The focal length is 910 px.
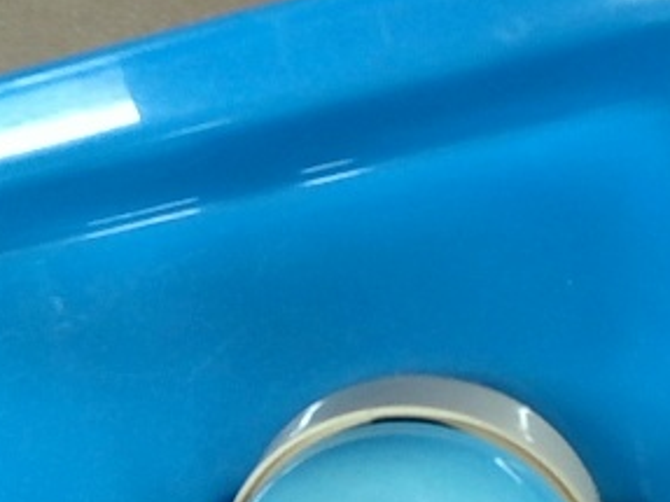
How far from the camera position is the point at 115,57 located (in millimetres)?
120

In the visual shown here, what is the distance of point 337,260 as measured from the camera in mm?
150

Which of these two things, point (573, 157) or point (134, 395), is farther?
point (134, 395)

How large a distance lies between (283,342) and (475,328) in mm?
32

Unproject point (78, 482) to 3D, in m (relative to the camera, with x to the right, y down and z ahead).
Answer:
(-0.044, 0.040, 0.168)

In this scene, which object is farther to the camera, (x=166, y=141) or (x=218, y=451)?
(x=218, y=451)

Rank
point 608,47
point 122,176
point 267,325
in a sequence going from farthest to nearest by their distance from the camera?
point 267,325 > point 122,176 > point 608,47

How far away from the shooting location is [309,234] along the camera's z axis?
0.150 m

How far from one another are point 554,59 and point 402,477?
6.1 centimetres

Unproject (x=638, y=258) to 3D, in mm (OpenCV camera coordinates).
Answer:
(48, 1, 138)

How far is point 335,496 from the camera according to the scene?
128 mm

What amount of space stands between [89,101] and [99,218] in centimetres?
3.6

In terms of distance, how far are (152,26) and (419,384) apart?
7.3cm

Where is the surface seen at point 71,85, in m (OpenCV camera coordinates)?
(-0.033, -0.021, 0.122)

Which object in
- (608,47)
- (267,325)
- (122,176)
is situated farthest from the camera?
(267,325)

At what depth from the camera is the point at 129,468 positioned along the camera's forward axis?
16.5 cm

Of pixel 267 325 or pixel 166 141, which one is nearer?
pixel 166 141

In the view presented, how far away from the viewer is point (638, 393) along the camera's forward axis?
14.2 centimetres

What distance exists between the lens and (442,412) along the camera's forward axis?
5.43 inches

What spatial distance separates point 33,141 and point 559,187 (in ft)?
0.248

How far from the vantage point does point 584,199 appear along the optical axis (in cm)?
13.9

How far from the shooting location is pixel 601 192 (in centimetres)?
13.8

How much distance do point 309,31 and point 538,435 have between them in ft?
0.234
